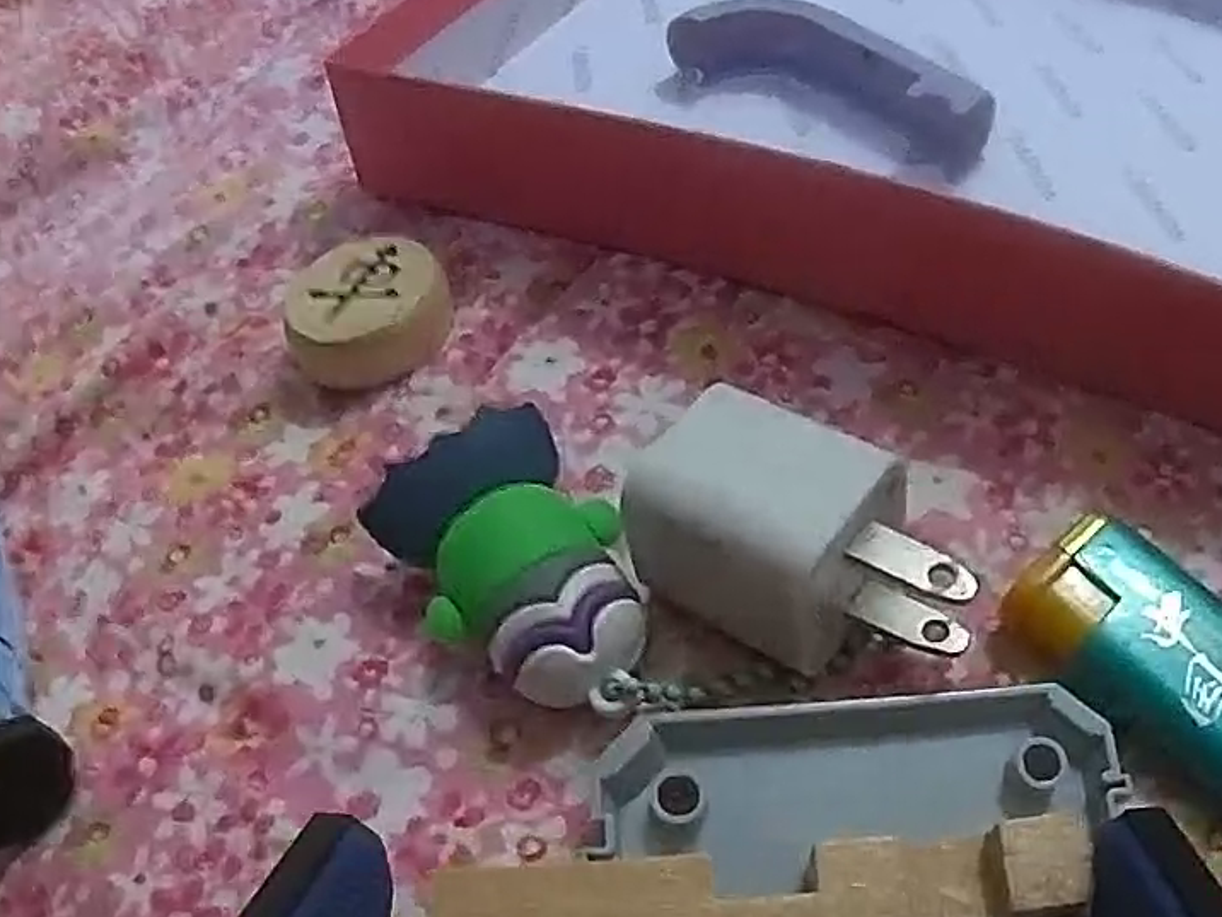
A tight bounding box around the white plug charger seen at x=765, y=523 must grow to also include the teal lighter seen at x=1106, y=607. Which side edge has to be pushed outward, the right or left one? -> Right
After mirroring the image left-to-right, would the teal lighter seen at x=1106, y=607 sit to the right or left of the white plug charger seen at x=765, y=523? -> Left
